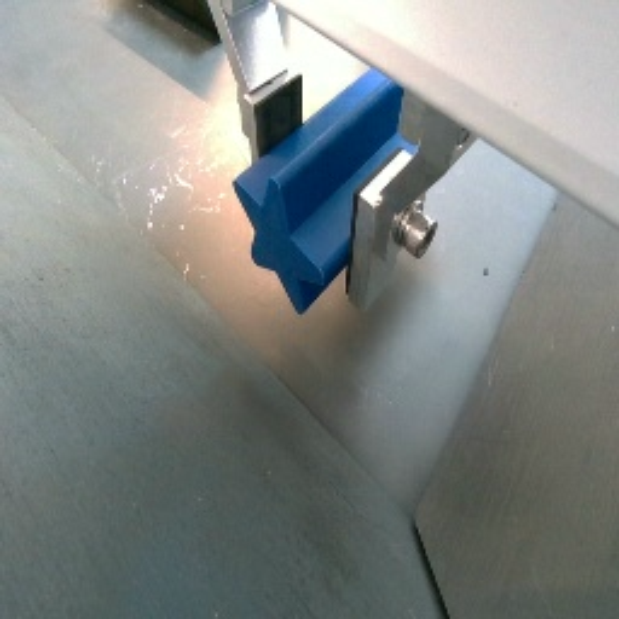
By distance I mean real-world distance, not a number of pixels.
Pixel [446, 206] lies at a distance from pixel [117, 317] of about 0.176 m.
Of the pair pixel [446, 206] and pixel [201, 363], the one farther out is pixel [446, 206].
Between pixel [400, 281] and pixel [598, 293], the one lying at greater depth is pixel [400, 281].
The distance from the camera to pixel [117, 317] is 0.123 m.
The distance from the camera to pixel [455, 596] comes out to 0.103 m.
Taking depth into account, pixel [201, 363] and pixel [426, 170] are 0.086 m apart.
